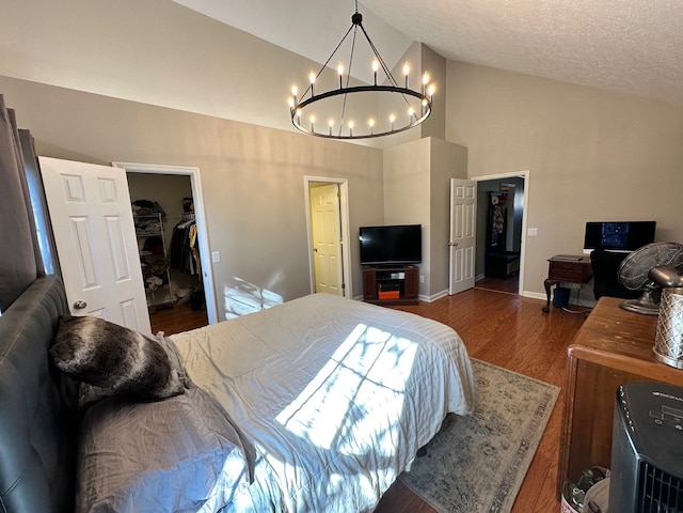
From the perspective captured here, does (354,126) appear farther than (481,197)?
No

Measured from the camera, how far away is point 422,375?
57.3 inches

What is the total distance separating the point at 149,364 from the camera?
101 cm

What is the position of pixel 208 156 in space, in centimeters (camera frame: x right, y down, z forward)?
(-140, -105, 293)

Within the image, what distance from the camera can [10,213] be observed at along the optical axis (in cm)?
113

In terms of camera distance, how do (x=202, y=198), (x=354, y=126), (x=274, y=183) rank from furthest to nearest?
1. (x=354, y=126)
2. (x=274, y=183)
3. (x=202, y=198)

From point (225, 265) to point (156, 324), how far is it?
1.68 metres

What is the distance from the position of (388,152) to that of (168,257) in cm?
405

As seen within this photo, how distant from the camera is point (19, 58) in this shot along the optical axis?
2.19 m

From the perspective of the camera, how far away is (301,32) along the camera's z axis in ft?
11.6

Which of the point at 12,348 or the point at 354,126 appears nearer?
the point at 12,348

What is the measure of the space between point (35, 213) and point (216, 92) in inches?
87.2

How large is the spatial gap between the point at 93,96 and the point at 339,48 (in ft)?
10.1

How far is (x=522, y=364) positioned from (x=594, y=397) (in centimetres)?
156

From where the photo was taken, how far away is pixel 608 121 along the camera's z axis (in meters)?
3.51

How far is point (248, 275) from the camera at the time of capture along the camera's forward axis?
3.33 metres

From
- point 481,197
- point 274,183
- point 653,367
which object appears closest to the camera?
point 653,367

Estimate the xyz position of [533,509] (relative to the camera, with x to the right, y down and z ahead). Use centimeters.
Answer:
(93, 122, 134)

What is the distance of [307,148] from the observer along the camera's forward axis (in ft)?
12.3

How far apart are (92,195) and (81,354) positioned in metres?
1.86

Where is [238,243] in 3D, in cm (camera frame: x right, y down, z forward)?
(-120, -16, 323)

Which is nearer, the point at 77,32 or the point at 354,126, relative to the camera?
the point at 77,32

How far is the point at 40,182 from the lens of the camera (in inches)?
71.7
